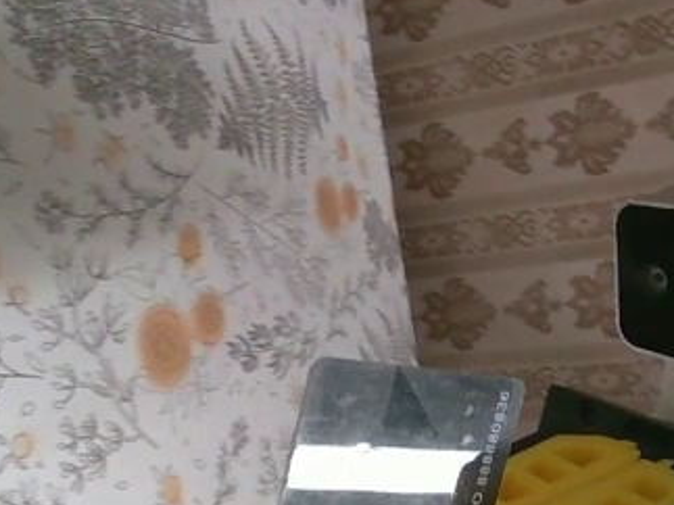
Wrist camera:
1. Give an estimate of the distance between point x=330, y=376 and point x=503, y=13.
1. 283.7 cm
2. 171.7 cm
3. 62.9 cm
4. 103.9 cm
3. 62.9 cm
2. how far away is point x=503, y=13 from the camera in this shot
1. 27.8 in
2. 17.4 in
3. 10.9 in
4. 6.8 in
1. 27.8 in
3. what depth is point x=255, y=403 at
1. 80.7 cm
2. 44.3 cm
2. 44.3 cm
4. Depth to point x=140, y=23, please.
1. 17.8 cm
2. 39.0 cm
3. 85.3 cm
2. 39.0 cm
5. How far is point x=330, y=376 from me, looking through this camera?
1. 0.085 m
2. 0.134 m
2. 0.134 m
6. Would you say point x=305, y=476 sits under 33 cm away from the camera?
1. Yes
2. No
1. Yes
